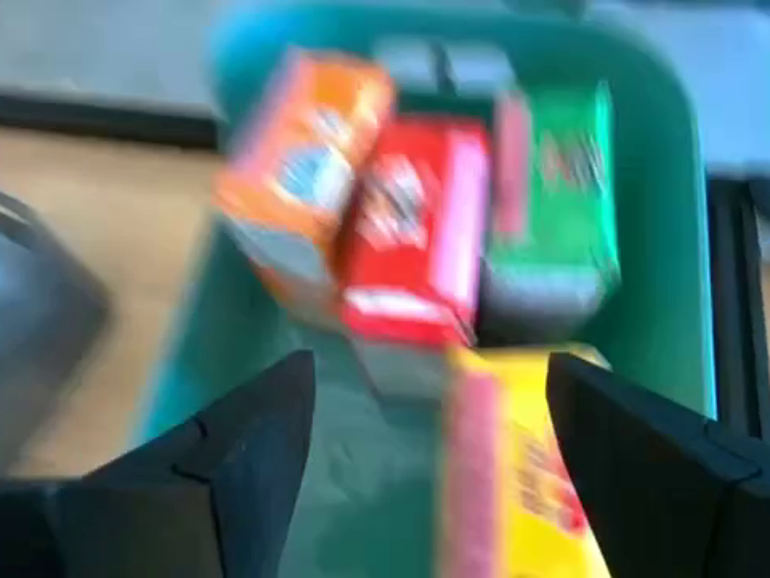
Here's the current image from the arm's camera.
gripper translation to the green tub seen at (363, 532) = 2.2 cm left, 13.4 cm down, 8.8 cm forward
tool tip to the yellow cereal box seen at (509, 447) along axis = 2.1 cm
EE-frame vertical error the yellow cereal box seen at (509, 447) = 3.4 cm down
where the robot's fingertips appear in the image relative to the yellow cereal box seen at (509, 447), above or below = Above
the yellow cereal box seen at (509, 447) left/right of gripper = Right
